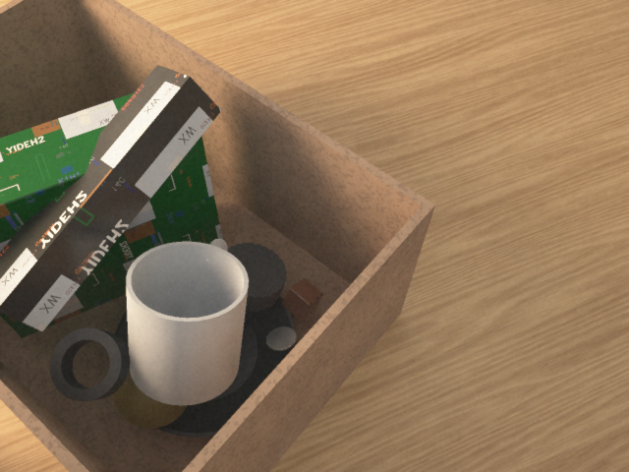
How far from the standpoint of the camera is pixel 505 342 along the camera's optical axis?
53.9 centimetres

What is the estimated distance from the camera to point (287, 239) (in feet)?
1.928

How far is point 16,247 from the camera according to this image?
0.412m

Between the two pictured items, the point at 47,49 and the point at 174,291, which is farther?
the point at 47,49

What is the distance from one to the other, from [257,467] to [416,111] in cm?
41.7

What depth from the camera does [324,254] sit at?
55.7 cm

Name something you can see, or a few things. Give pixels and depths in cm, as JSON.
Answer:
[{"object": "mug", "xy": [186, 344], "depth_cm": 38.5}]

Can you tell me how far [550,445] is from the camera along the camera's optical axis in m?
0.494

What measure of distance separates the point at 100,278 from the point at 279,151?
185 millimetres

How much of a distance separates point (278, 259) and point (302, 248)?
0.178 ft

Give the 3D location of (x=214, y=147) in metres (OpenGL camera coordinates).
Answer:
(-0.090, 0.080, -0.561)

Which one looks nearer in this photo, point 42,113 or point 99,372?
point 99,372

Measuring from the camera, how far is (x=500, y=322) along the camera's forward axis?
550mm

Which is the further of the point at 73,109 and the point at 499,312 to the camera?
the point at 73,109

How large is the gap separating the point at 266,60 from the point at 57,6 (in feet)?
0.812

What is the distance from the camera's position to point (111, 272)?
20.37 inches

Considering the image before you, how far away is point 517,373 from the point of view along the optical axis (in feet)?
1.722

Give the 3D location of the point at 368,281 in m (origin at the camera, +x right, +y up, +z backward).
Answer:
(0.033, -0.028, -0.378)
